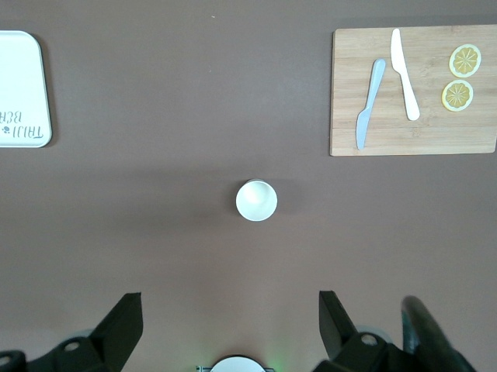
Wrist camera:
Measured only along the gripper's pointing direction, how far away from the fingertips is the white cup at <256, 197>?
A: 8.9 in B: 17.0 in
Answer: B
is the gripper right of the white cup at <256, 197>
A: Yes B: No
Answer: B
